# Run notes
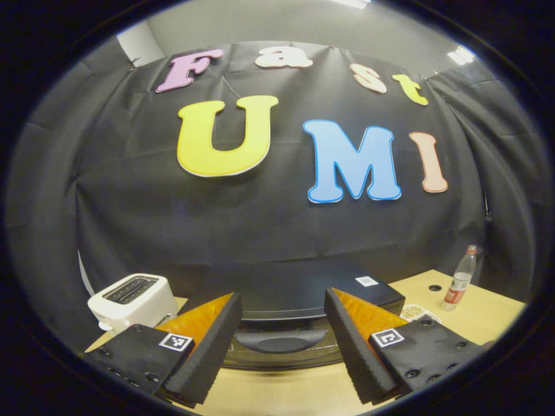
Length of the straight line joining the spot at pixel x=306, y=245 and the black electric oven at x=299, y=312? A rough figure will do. 34 cm.
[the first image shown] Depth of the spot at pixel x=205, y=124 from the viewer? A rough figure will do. 54 cm.
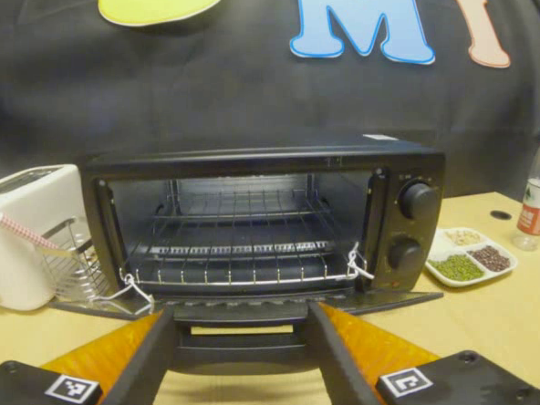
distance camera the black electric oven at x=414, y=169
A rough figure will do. 25 cm.
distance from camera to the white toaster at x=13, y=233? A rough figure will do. 23 cm.
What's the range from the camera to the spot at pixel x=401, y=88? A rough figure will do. 56 cm.
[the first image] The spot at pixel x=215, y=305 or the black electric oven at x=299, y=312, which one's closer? The spot at pixel x=215, y=305.
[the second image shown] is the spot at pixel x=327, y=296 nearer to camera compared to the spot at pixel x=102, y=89 Yes.
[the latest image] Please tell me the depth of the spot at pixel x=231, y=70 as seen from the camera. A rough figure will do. 52 cm.
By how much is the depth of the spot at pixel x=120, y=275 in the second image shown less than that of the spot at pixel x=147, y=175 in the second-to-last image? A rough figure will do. 21 cm.
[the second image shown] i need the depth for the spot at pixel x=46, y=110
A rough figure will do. 47 cm.
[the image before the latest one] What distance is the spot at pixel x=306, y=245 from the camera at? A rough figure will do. 55 cm.
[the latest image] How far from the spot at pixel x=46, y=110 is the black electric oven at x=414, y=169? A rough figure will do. 69 cm.
